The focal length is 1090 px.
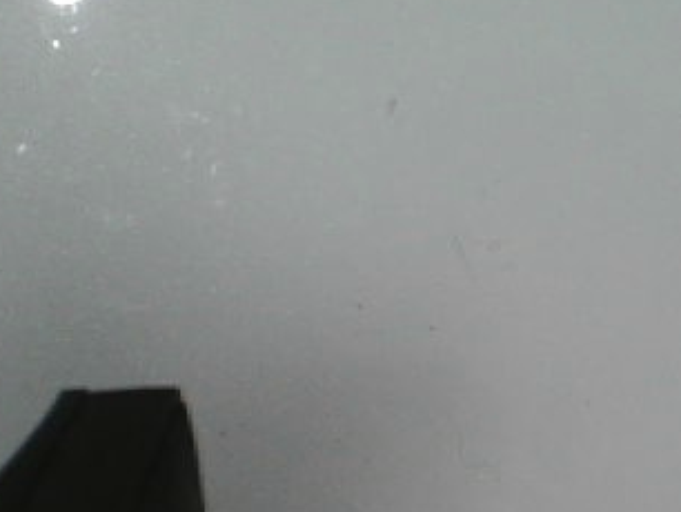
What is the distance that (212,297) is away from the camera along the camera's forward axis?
1.176 ft

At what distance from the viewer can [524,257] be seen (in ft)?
1.21

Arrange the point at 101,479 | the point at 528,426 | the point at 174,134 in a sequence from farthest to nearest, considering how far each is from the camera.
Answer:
1. the point at 174,134
2. the point at 528,426
3. the point at 101,479

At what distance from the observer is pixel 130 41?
38.6 cm

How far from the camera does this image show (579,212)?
376mm

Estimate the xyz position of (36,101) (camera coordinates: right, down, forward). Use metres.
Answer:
(-0.100, -0.052, 0.377)

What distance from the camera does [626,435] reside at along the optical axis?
35.1 cm

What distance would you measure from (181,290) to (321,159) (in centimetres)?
6.4

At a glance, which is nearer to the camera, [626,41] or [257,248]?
[257,248]

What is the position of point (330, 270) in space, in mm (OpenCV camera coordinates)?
(-3, 5, 364)

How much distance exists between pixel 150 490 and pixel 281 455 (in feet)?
0.81

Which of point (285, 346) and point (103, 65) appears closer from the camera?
point (285, 346)

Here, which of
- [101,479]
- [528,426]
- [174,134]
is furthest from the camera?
[174,134]

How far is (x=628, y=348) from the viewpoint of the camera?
361 mm

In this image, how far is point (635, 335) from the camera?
0.36 metres

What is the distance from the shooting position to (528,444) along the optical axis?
0.35m

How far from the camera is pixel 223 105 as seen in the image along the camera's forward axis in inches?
14.98

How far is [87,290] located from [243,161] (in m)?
0.07

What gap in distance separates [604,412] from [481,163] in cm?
9.4

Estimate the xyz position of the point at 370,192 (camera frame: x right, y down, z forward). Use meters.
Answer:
(0.010, -0.022, 0.374)

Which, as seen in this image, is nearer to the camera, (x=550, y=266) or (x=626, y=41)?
(x=550, y=266)

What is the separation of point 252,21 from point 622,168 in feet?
0.47

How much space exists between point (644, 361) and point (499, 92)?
108 millimetres
